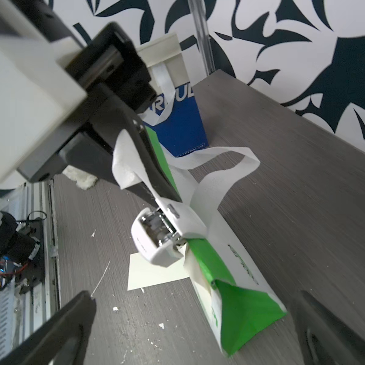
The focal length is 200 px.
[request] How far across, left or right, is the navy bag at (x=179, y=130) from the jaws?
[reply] 5.0 centimeters left.
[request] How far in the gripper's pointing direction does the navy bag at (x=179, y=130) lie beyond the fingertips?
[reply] ~42.6 centimeters.
